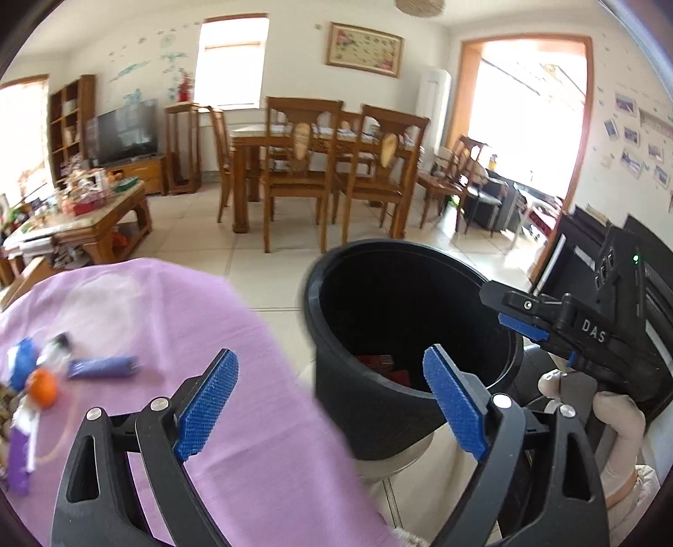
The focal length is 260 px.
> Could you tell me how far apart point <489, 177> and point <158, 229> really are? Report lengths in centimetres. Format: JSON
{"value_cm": 355.4}
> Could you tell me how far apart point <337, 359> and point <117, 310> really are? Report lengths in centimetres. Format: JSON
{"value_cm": 24.9}
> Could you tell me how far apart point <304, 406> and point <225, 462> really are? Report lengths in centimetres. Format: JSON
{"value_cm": 7.4}
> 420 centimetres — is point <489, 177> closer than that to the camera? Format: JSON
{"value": true}
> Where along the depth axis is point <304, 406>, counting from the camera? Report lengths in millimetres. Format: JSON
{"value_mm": 179}
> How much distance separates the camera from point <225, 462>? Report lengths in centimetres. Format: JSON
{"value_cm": 13.4}
